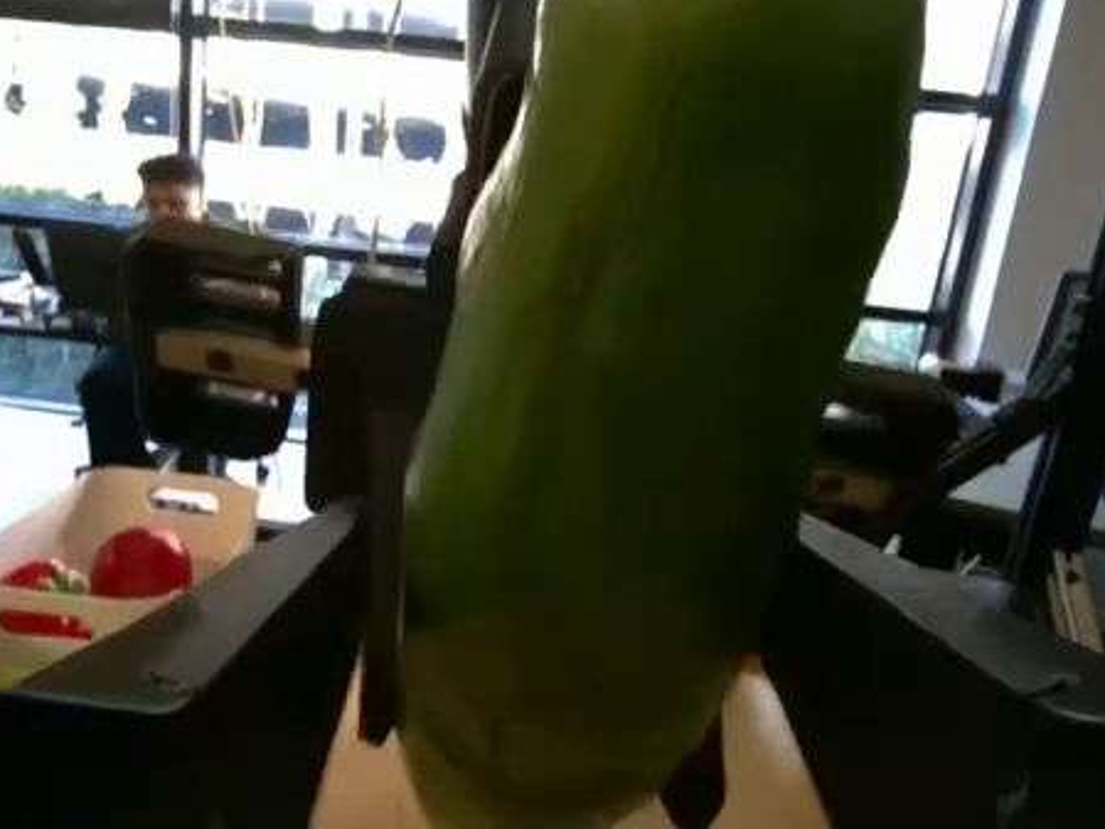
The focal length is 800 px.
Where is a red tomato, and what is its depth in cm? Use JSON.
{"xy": [143, 569], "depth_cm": 53.7}
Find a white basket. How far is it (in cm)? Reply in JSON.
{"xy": [121, 498], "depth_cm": 61.7}
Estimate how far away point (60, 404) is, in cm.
356.5
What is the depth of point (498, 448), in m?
0.079
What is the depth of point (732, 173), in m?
0.064
